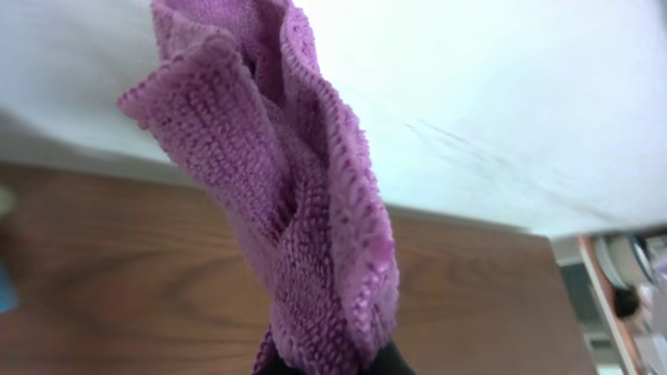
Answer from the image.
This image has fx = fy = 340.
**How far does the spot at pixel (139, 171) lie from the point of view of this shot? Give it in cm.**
31.4 centimetres

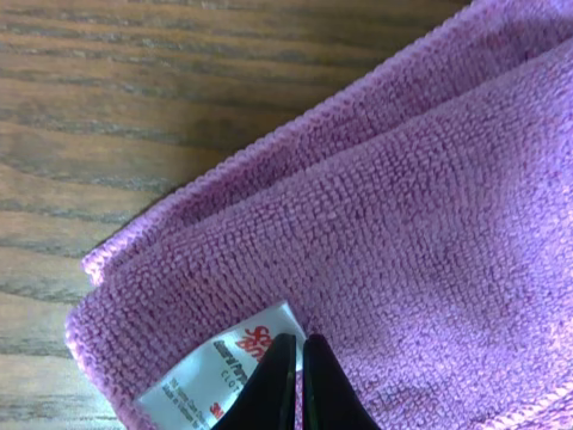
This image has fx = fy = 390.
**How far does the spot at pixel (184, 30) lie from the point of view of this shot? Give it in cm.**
9.5 centimetres

